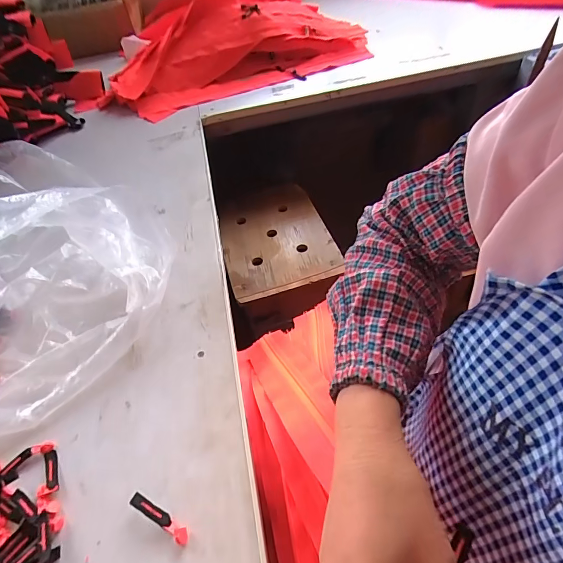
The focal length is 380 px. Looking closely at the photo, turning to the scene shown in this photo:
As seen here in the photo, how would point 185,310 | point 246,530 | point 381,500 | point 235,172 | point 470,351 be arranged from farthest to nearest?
point 235,172 > point 185,310 > point 246,530 > point 470,351 > point 381,500

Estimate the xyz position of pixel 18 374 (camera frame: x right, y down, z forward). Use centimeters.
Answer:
(-33.7, 11.9, 48.1)

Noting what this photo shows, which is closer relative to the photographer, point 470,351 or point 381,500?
point 381,500

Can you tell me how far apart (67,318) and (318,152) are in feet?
2.755

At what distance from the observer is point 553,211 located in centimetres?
19.4

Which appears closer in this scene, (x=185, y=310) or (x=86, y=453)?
(x=86, y=453)

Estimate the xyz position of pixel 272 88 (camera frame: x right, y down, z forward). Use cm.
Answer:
(-2.2, -49.7, 96.8)

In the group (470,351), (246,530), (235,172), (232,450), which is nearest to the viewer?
(470,351)

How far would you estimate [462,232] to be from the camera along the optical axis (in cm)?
27.6

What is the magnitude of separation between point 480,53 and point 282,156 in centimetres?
112.6

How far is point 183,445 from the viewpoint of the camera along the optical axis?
1.325 ft

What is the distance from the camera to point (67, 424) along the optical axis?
17.24 inches

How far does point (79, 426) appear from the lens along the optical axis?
0.434 meters

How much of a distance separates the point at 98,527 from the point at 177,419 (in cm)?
12.0

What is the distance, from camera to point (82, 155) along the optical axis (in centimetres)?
89.6

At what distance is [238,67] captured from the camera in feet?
3.402

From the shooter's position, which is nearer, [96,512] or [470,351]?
[470,351]

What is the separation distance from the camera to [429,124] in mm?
1161

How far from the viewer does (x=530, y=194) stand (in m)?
0.202

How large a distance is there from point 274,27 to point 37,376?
107.9 cm

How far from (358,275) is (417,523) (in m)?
0.175

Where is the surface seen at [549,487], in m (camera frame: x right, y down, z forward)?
(0.147, 0.113, 0.206)

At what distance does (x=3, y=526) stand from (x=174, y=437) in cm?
17.8
